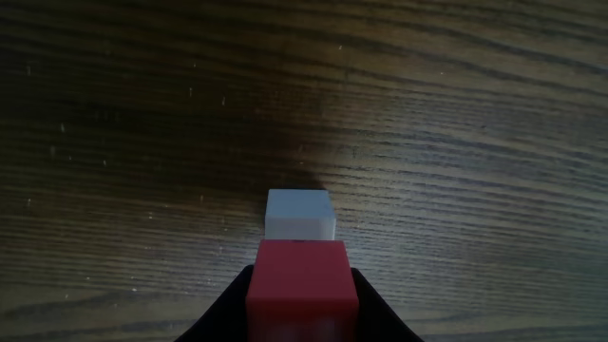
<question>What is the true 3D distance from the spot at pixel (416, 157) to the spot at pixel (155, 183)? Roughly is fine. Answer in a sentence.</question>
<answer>Going straight from the spot at pixel (416, 157) to the spot at pixel (155, 183) covers 114 millimeters.</answer>
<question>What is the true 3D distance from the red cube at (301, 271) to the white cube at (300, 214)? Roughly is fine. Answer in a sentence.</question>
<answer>Going straight from the red cube at (301, 271) to the white cube at (300, 214) covers 28 millimeters.</answer>
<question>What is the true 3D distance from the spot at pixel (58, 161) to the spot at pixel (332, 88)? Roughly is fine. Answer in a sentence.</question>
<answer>Going straight from the spot at pixel (58, 161) to the spot at pixel (332, 88) covers 118 millimeters.</answer>
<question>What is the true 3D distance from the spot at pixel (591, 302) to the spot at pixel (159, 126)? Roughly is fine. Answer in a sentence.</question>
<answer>Going straight from the spot at pixel (591, 302) to the spot at pixel (159, 126) covers 234 millimeters.</answer>
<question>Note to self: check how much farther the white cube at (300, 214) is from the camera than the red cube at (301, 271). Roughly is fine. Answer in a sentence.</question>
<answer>The range offset of the white cube at (300, 214) beyond the red cube at (301, 271) is 25 millimeters.</answer>
